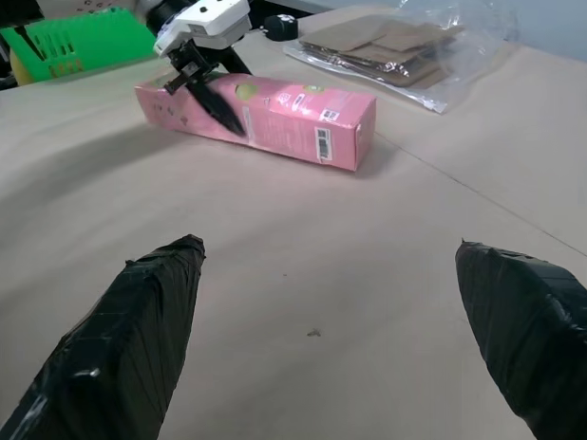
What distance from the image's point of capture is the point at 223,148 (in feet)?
1.300

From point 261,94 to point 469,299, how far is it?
301mm

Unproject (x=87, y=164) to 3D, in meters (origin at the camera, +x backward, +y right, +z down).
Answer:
(-0.392, -0.218, -0.059)

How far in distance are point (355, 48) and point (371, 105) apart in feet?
0.735

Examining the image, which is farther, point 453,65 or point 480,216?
point 453,65

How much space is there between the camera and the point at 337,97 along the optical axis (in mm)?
337

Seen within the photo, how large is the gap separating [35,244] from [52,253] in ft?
0.079

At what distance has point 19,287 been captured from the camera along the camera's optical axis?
0.275 m

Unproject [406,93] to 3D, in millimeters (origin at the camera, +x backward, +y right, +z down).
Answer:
(-462, 139, -157)

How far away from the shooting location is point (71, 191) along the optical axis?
0.360 metres

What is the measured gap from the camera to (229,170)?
36.8 cm

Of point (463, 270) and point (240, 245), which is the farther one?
point (240, 245)

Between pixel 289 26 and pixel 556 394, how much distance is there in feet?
2.198

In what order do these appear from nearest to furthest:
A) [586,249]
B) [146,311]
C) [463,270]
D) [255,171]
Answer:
[146,311] < [463,270] < [586,249] < [255,171]

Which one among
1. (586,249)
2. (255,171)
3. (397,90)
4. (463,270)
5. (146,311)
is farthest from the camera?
(397,90)

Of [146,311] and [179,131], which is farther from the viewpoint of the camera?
[179,131]

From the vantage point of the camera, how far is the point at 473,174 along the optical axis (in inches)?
13.68

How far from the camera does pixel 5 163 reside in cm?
40.2

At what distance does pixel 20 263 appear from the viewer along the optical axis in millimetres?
294

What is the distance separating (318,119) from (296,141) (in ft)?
0.118

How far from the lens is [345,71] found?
51.9cm

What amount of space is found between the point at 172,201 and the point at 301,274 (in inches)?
5.77

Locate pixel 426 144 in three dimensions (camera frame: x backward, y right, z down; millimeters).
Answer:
(-386, 136, -78)
